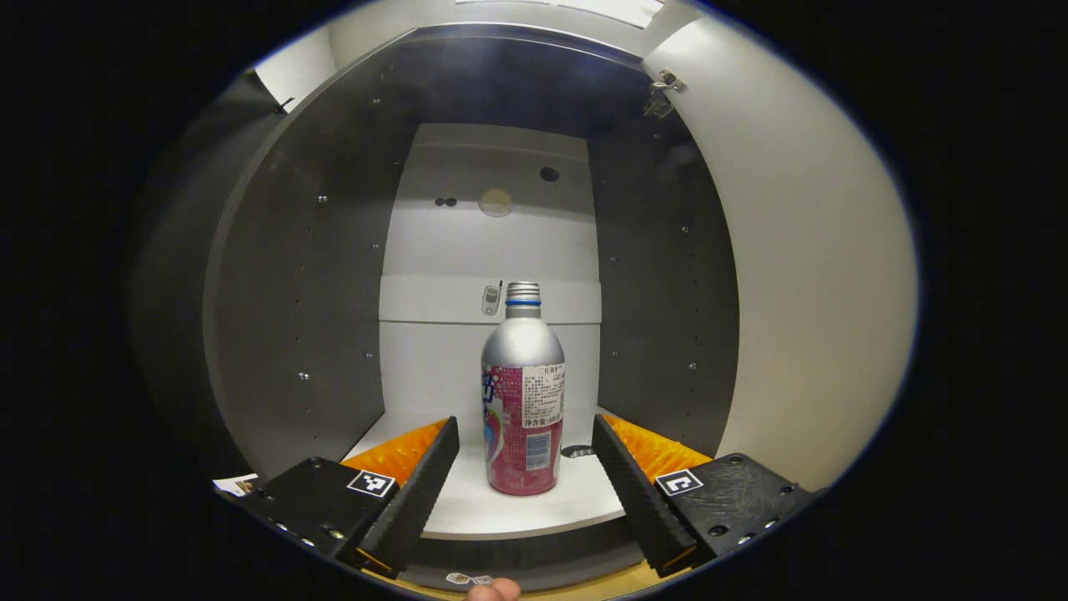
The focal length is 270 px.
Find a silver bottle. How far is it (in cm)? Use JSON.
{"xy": [522, 392], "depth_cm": 15.3}
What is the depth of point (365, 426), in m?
0.243
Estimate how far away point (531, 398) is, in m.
0.153
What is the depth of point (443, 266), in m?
0.361
